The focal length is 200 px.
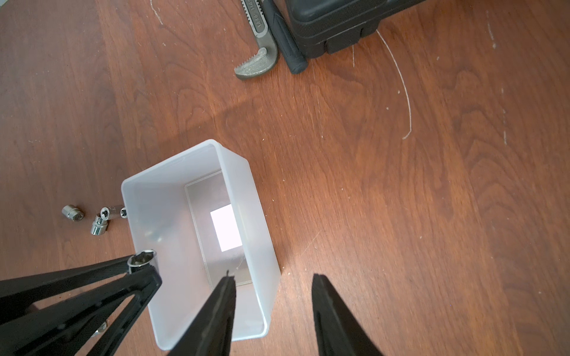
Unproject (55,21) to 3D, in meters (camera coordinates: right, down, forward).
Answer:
(-0.361, -0.235, 0.327)

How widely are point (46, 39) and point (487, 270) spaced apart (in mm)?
650

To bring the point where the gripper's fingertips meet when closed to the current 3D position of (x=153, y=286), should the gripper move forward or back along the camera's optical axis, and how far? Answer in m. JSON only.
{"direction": "forward", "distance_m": 0.035}

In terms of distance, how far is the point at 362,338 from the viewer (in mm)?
60

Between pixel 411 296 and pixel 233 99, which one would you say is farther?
pixel 233 99

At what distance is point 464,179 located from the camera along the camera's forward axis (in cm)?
17.5

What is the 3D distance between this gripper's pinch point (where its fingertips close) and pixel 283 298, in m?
0.14

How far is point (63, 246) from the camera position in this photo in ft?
1.02

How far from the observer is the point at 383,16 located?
161 millimetres

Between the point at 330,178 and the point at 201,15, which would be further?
the point at 201,15

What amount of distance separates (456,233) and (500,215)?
3.5cm

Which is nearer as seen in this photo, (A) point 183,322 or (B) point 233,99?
(A) point 183,322

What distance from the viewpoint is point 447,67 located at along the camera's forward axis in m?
0.18

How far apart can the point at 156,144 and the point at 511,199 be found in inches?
14.69

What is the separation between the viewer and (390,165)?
19.0 cm

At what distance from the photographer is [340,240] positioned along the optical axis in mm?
201

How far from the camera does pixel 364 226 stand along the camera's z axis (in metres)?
0.20

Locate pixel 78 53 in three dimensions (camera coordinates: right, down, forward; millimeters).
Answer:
(-305, -176, 309)

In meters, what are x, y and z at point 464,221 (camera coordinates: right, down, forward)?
(0.166, 0.038, 0.175)

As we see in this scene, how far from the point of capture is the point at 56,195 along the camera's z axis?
12.46 inches

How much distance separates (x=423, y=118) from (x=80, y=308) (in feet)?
0.89

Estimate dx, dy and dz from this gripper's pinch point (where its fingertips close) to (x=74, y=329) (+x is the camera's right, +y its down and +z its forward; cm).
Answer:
(-10.0, 2.1, 0.4)

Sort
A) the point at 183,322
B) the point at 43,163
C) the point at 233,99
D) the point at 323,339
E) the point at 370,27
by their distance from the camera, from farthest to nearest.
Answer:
the point at 43,163, the point at 233,99, the point at 183,322, the point at 370,27, the point at 323,339

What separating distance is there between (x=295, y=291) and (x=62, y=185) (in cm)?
38.2

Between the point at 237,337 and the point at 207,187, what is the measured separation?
0.14m

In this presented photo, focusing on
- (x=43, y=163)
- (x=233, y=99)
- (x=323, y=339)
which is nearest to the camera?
(x=323, y=339)

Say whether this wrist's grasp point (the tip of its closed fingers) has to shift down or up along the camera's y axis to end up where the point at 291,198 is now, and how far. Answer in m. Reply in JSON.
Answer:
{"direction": "up", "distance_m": 0.027}
